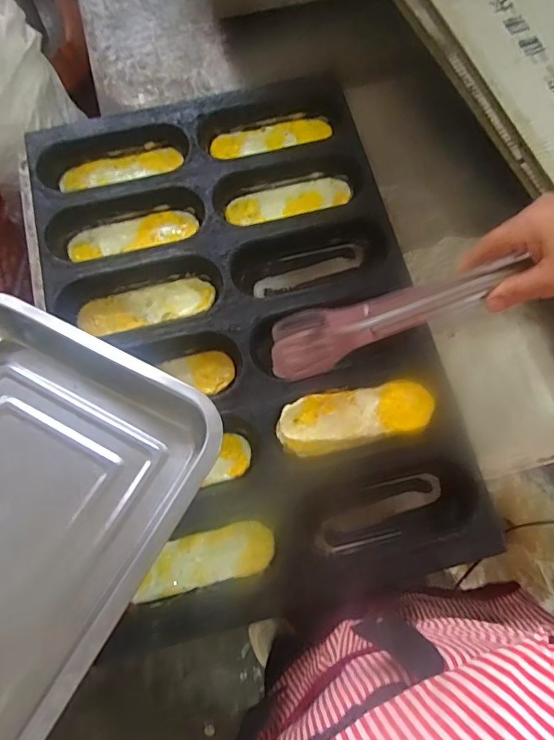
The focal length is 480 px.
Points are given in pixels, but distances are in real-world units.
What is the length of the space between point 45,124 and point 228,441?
566 mm

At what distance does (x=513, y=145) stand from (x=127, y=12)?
61.5cm

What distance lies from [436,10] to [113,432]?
639mm

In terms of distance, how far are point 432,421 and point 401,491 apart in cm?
8.0

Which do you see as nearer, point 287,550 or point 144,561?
point 144,561

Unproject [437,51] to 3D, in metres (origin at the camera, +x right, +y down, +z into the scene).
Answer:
(0.207, -0.408, 0.617)

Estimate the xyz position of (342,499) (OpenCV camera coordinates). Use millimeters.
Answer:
(69, 135, 499)

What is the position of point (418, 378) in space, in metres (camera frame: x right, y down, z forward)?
(0.151, 0.009, 0.511)

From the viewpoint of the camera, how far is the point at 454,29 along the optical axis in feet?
1.943

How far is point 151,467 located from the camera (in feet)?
1.221

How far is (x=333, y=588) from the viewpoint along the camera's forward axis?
480 mm

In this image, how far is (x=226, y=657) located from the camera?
3.691 ft

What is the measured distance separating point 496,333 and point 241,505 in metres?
0.354

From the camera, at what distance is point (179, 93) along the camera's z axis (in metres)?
0.705

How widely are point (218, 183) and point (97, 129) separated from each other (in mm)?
169

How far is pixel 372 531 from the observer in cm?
49.5

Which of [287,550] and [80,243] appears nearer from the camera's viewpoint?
[287,550]

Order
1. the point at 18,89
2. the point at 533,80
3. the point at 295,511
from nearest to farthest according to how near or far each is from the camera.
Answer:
the point at 295,511
the point at 533,80
the point at 18,89

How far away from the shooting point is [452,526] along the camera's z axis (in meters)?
0.474

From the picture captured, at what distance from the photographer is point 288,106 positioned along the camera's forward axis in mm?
620

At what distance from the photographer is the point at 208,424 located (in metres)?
0.349

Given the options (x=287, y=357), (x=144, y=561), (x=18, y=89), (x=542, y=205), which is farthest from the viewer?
(x=18, y=89)

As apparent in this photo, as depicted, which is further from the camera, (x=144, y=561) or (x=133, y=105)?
(x=133, y=105)
